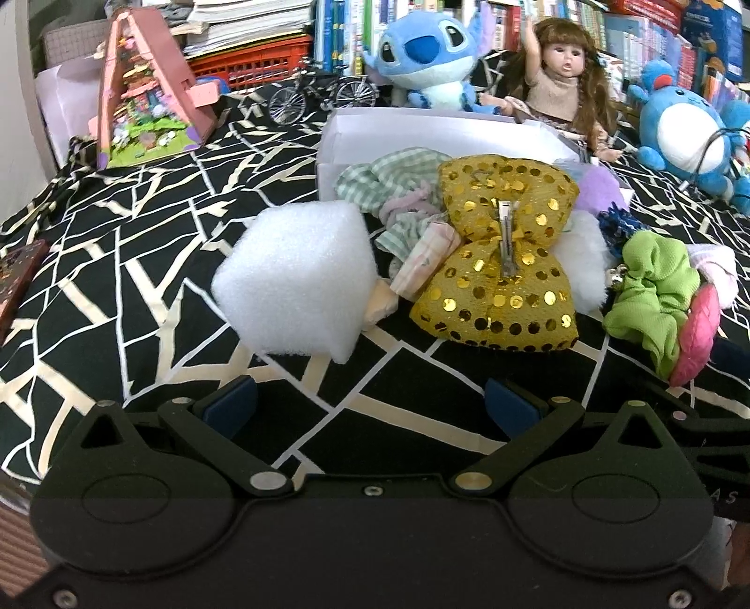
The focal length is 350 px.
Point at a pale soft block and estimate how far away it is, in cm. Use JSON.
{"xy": [295, 284], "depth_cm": 13.4}
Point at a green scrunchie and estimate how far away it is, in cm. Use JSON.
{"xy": [649, 311], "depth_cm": 15.1}
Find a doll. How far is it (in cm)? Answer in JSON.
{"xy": [558, 75], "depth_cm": 42.2}
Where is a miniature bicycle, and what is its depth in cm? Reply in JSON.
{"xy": [332, 89], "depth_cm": 49.2}
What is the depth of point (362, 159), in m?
0.35
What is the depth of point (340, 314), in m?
0.15
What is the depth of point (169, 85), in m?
0.35
